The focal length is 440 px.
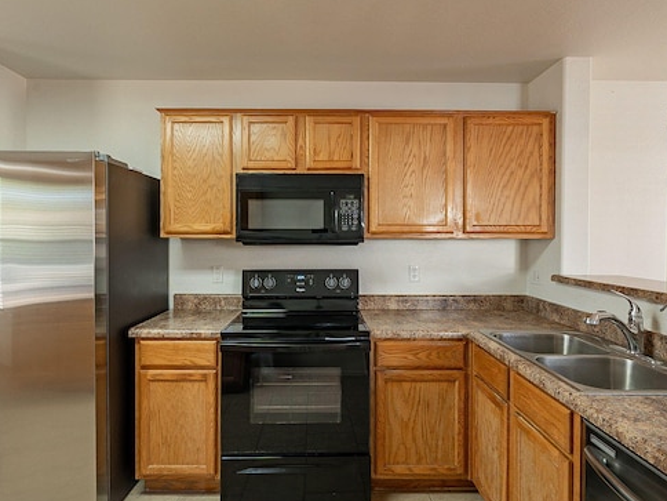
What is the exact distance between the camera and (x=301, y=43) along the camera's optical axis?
2427mm

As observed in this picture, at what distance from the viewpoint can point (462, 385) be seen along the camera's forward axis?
2.41m

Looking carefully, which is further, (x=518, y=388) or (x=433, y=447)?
(x=433, y=447)

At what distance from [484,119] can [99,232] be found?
7.38 ft

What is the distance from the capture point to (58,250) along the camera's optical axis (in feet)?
6.85

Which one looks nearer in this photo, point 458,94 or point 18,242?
point 18,242

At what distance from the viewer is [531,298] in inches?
120

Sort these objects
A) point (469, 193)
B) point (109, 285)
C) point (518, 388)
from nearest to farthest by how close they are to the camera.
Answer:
point (518, 388), point (109, 285), point (469, 193)

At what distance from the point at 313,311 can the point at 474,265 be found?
119cm

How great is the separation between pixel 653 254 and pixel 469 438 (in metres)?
1.86

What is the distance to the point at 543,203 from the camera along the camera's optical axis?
2737mm

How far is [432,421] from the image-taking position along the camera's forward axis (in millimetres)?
2421

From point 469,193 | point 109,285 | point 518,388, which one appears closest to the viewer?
point 518,388

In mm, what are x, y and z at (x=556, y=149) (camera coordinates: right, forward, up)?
(1369, 2734, 620)

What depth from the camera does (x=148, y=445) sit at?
2.39 m

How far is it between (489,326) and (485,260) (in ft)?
2.36

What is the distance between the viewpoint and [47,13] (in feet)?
6.89

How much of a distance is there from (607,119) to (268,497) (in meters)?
3.17

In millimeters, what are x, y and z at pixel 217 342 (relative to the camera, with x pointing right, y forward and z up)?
(-625, 2391, -494)

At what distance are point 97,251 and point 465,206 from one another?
207 centimetres

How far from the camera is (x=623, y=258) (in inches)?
120

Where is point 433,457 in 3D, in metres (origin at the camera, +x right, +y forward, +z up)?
(0.54, 2.42, -1.11)
